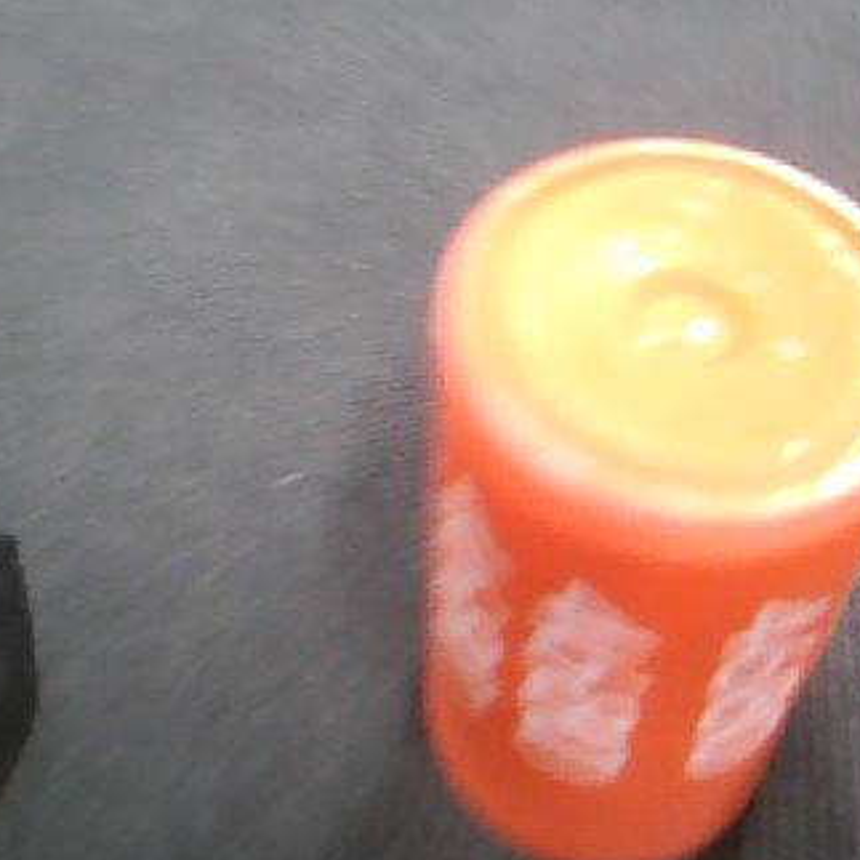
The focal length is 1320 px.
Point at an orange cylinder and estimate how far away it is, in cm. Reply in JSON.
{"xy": [658, 509], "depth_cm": 10.8}
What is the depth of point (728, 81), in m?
0.253
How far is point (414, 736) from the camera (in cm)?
16.4
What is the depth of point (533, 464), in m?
0.111
